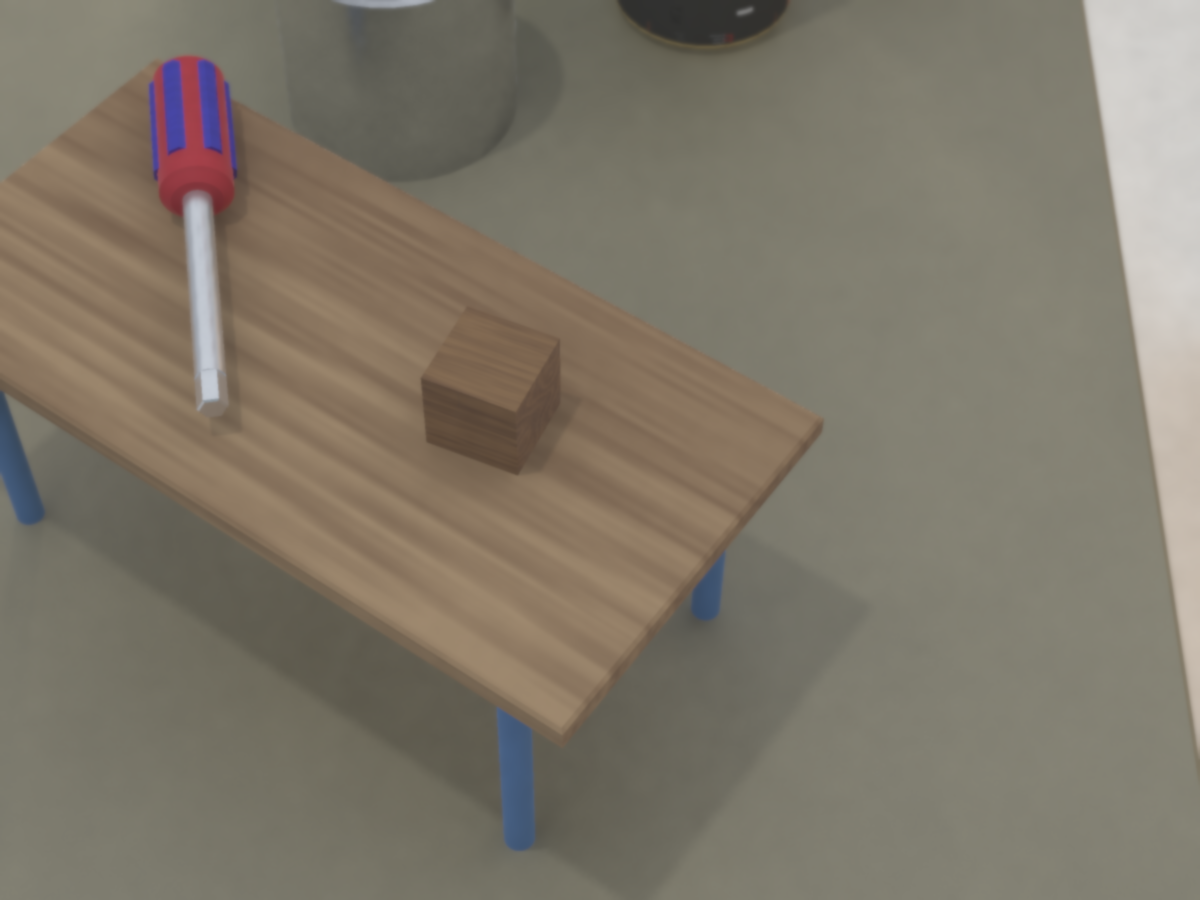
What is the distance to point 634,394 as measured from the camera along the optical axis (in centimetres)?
53.2

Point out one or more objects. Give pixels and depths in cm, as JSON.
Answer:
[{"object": "block", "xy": [491, 390], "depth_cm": 49.9}]

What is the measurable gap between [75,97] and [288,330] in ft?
0.780

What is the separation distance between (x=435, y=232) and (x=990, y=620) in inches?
7.77

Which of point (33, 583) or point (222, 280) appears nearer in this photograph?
point (222, 280)

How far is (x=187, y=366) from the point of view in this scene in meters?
0.536

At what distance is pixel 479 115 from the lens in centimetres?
70.3

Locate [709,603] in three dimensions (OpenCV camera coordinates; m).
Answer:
(0.032, 0.044, 0.597)

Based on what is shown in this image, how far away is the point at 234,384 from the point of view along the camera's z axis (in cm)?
53.2

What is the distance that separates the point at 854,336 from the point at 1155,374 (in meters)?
1.180

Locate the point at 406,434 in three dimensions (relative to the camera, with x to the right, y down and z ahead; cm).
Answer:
(-4.9, -0.4, 52.3)

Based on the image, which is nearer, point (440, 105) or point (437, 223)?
point (437, 223)

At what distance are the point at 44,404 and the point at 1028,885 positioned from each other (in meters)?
0.288

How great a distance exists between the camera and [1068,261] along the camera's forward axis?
27.27 inches

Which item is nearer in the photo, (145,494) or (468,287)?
(468,287)

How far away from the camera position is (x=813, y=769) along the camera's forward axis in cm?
57.5

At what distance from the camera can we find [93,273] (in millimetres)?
555

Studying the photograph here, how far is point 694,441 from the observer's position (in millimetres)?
523
